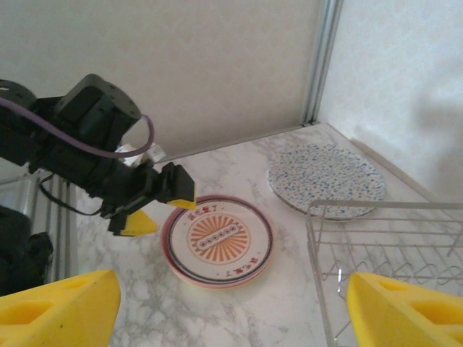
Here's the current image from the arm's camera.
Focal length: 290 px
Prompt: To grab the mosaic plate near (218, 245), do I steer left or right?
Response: left

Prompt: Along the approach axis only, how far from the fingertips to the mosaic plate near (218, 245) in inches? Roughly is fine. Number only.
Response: 13

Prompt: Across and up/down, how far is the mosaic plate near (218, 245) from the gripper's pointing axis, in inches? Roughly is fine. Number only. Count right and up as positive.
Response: [-1, -10]

